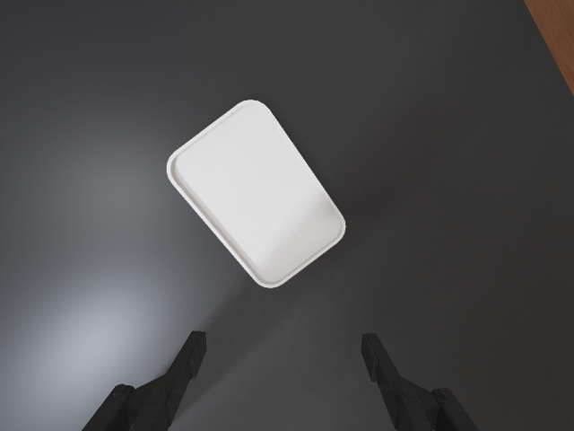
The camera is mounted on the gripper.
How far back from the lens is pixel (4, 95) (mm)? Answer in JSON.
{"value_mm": 331}
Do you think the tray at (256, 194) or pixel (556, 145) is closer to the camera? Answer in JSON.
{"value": "tray at (256, 194)"}
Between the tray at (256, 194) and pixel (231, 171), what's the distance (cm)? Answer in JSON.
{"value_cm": 4.7}
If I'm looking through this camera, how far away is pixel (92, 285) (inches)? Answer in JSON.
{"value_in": 15.3}
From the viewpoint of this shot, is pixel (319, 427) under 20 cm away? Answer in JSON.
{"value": false}
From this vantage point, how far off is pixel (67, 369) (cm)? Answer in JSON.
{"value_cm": 40.8}
